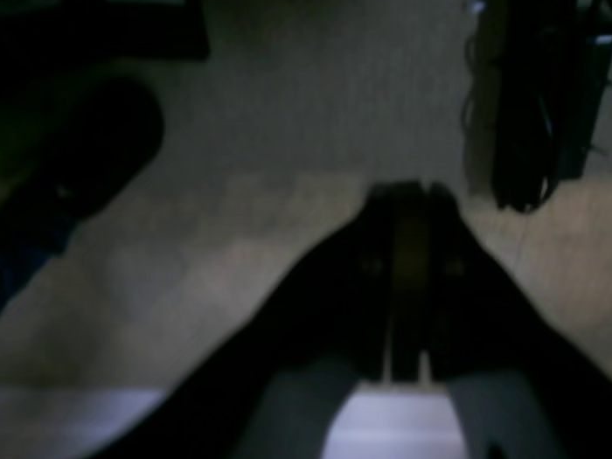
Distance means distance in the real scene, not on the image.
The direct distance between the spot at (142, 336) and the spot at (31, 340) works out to 28.7 cm.
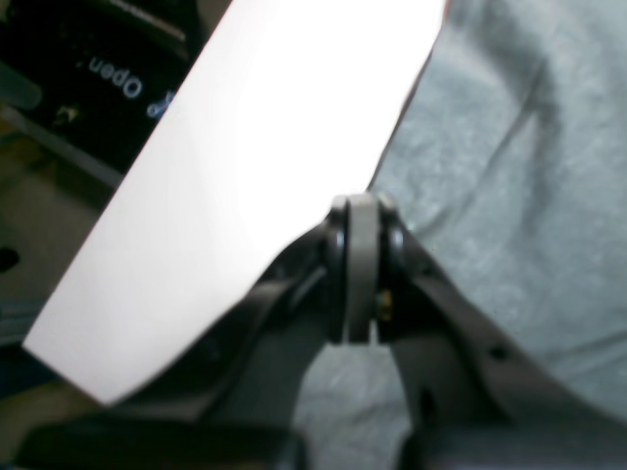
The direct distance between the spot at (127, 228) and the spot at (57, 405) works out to 107.7 cm.
